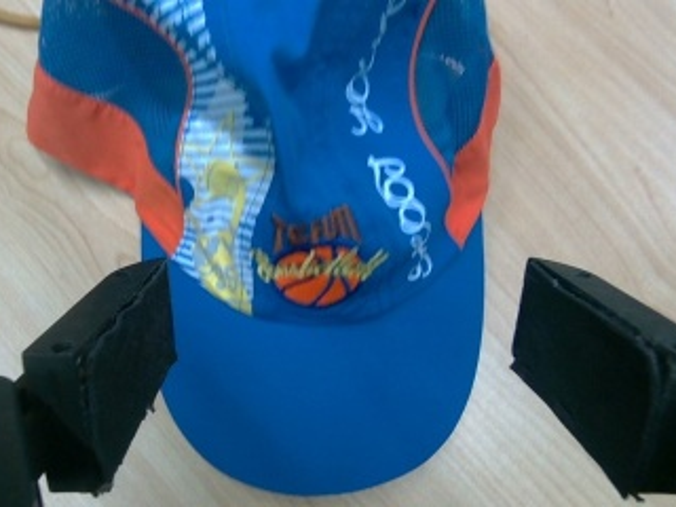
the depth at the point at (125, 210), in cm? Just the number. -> 20.8
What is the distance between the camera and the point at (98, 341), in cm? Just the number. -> 6.5
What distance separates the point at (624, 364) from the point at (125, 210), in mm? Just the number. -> 201
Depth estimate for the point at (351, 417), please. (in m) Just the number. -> 0.195
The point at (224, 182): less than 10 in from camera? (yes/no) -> yes
